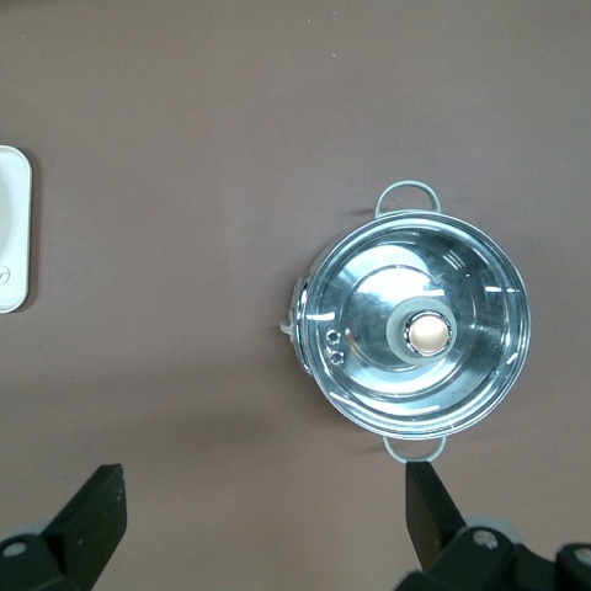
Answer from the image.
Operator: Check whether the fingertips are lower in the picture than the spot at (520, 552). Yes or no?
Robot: No.
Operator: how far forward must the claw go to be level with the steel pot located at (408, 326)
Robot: 298 mm or so.
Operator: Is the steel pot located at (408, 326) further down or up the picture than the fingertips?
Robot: The steel pot located at (408, 326) is further up in the picture.
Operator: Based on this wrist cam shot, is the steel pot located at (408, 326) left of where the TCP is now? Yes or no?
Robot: no
